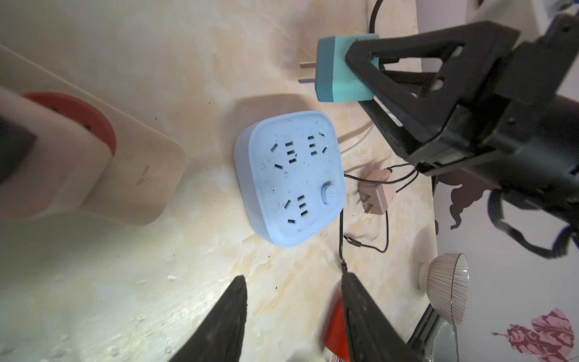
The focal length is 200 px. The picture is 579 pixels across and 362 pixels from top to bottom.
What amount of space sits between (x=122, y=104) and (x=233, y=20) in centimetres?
10.5

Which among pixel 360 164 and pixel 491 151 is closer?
pixel 491 151

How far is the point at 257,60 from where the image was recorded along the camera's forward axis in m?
0.177

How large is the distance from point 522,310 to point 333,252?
1.754ft

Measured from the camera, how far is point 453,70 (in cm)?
11.5

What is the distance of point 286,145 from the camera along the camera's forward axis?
0.517 feet

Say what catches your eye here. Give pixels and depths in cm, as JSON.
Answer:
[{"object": "teal plug", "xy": [332, 75], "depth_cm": 15.0}, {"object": "blue socket block", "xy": [293, 175], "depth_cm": 16.1}]

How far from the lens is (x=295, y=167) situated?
6.38 inches

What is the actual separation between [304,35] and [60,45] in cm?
18.7

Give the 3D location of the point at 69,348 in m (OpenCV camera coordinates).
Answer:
(-0.116, 0.085, 0.105)

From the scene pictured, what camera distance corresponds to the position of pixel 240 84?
6.58 inches

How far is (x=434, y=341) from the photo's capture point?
0.419 metres

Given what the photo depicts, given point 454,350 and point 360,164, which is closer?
point 360,164

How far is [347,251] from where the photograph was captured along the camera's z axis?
10.02 inches

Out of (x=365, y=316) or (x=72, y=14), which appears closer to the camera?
(x=365, y=316)

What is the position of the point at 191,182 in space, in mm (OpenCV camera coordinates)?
(-71, 5, 142)

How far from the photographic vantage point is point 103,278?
0.114m

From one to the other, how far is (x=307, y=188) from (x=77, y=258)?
146mm
